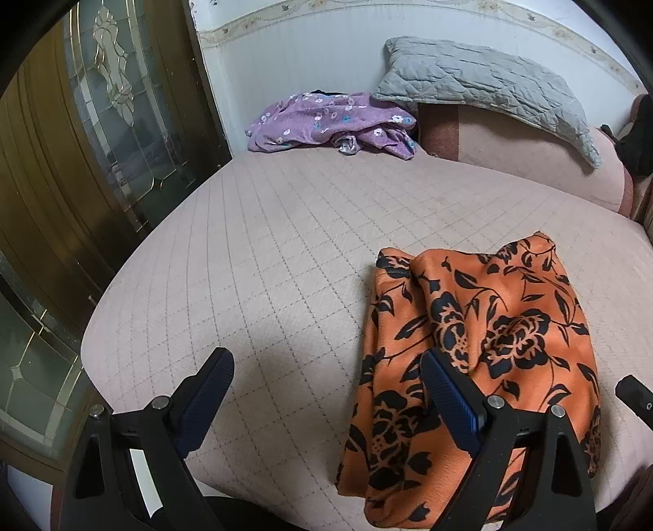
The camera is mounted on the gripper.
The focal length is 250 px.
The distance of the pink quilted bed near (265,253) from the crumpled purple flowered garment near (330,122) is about 40.3 centimeters.
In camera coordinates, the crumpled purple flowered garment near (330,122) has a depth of 51.7 centimeters.
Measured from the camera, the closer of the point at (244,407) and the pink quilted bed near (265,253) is the point at (244,407).
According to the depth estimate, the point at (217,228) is 38.9 centimeters from the camera.
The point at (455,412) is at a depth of 6.9 centimeters.
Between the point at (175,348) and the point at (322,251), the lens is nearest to the point at (175,348).
